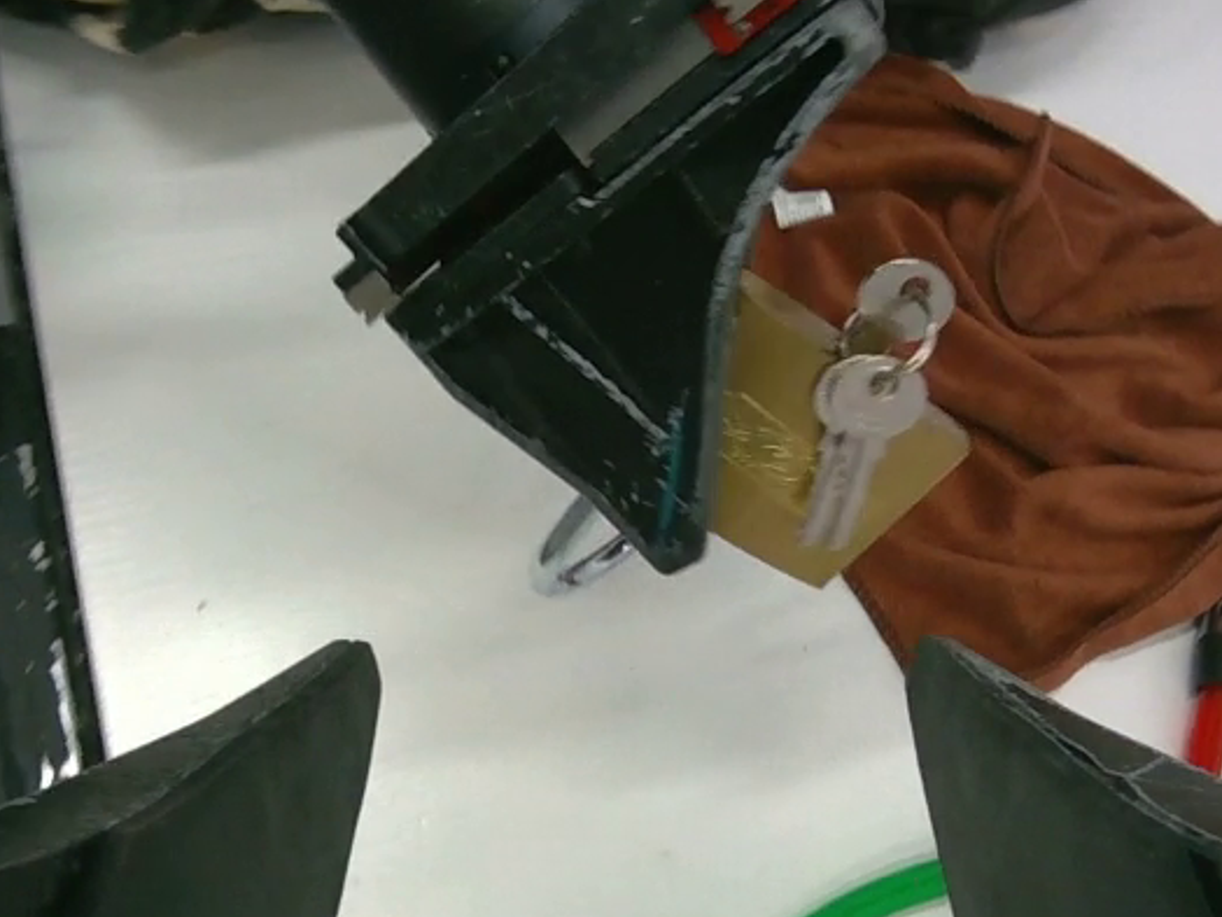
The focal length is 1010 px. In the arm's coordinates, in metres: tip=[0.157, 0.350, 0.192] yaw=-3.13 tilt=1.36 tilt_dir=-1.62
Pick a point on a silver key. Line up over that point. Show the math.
Silver key: at (873, 400)
Spot straight below the gripper: (494, 858)
Gap right in the picture ≈ 0.052 m
Gap up in the picture ≈ 0.064 m
Picture right, in the arm's axes = (cos(yaw), sin(yaw)) = (cos(-3.13), sin(-3.13)) = (-1.000, -0.012)
Picture up, in the arm's axes = (-sin(yaw), cos(yaw)) = (0.012, -1.000)
Move = gap right × picture right + gap up × picture up = 0.052 × (-1.000, -0.012) + 0.064 × (0.012, -1.000) = (-0.051, -0.065) m
New position = tip + move = (0.157, 0.350) + (-0.051, -0.065) = (0.106, 0.285) m
Distance to move = √((-0.051)² + (-0.065)²) = 0.083 m
Already lined up (within 0.02 m)? 0.083 ≥ 0.02, so no
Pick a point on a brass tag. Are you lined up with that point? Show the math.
Brass tag: at (784, 337)
Spot straight below the gripper: (494, 858)
Gap right in the picture ≈ 0.033 m
Gap up in the picture ≈ 0.077 m
Picture right, in the arm's axes = (cos(yaw), sin(yaw)) = (cos(-3.13), sin(-3.13)) = (-1.000, -0.012)
Picture up, in the arm's axes = (-sin(yaw), cos(yaw)) = (0.012, -1.000)
Move = gap right × picture right + gap up × picture up = 0.033 × (-1.000, -0.012) + 0.077 × (0.012, -1.000) = (-0.032, -0.077) m
New position = tip + move = (0.157, 0.350) + (-0.032, -0.077) = (0.125, 0.273) m
Distance to move = √((-0.032)² + (-0.077)²) = 0.083 m
Lined up (within 0.02 m)? 0.083 ≥ 0.02, so no
